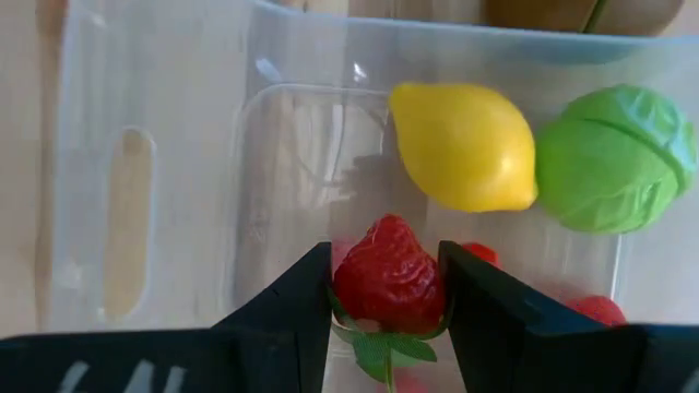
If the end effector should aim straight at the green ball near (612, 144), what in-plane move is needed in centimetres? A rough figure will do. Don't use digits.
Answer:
seven centimetres right / three centimetres up
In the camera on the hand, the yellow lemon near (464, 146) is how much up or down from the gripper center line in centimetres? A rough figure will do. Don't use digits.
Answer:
three centimetres up
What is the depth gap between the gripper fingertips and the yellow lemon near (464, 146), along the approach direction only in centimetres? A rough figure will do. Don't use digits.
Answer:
two centimetres
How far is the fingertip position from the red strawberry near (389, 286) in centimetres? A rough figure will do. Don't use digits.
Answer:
two centimetres
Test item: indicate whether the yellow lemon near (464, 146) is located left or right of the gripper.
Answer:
right
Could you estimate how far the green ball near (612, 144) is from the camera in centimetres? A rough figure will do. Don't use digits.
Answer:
eleven centimetres
